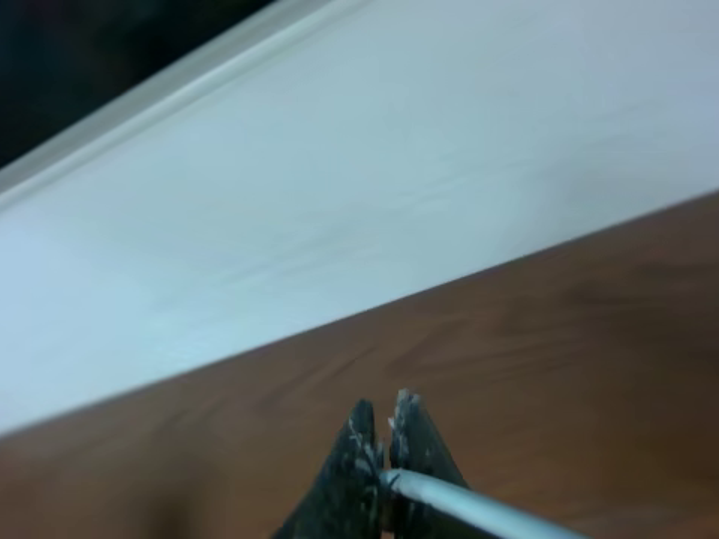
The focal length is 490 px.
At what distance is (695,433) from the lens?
40.0 cm

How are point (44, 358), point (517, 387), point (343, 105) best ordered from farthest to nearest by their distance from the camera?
1. point (44, 358)
2. point (517, 387)
3. point (343, 105)

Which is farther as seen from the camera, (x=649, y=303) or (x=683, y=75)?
(x=649, y=303)

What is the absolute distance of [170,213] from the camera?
21.89 inches

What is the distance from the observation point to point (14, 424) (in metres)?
0.943

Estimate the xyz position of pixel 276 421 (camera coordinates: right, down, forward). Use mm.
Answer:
(-107, 197, 634)

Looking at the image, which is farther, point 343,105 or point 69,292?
point 69,292

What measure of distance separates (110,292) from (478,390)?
1.613 feet

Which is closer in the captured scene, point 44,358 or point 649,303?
point 649,303

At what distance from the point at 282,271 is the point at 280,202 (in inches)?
4.45

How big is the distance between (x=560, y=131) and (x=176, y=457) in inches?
25.22

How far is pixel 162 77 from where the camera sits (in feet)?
1.519

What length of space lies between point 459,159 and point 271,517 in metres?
0.446

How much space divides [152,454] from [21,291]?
0.287 metres

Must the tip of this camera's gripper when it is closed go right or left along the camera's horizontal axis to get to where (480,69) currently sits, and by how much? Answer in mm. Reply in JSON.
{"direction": "right", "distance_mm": 106}

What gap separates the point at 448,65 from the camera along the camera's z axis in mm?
432

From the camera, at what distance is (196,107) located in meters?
0.462

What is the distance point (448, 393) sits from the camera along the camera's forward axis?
53.8 cm

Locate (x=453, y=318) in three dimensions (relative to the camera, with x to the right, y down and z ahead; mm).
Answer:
(116, 60, 596)

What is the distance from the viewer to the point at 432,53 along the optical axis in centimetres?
42.4

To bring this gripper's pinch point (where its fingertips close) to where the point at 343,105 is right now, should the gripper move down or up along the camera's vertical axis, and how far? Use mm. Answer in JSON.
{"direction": "up", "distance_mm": 190}

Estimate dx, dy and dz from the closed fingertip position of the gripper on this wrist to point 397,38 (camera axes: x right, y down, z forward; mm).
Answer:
(30, -234, 321)

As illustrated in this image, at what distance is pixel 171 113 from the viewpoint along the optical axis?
466 mm

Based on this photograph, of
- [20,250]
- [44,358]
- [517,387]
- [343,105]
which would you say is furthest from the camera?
[44,358]

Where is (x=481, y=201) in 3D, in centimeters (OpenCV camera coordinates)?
(13.7, -7.6, 54.1)

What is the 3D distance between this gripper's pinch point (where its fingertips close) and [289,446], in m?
0.542

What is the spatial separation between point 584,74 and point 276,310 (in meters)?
0.470
